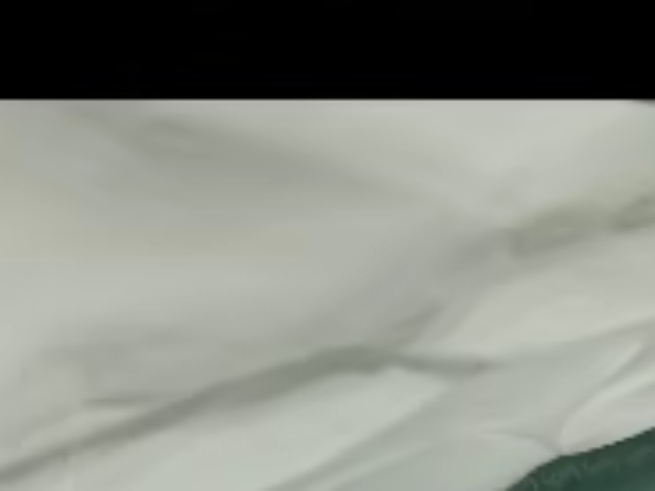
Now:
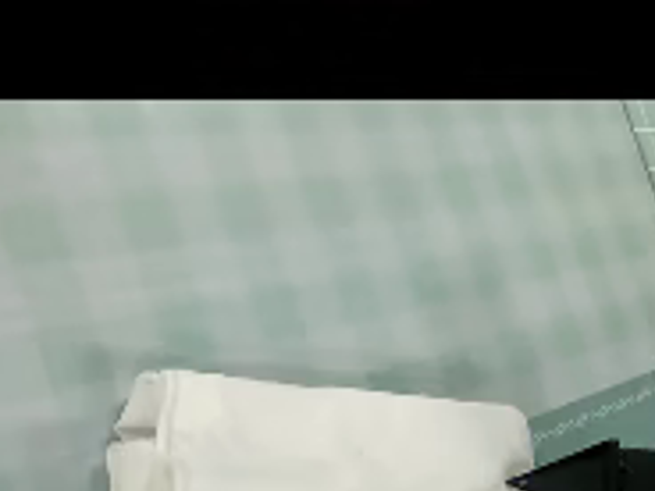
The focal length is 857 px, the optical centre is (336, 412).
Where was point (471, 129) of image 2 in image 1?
out of view
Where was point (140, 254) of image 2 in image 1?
out of view
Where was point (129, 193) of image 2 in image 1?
out of view
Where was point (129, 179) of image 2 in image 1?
out of view
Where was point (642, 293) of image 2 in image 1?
out of view
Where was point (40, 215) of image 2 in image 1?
out of view
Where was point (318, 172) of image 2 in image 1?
out of view
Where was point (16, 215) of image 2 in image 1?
out of view
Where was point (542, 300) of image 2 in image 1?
out of view
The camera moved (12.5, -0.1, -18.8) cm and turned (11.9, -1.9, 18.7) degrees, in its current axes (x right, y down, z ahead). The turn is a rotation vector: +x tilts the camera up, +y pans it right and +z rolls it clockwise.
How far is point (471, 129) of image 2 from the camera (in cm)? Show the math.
Match in image 1: out of view, so can't triangulate
Depth by eye ≈ 77.3 cm
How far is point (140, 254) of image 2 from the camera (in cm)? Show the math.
Match in image 1: out of view, so can't triangulate
Depth by eye ≈ 54.9 cm
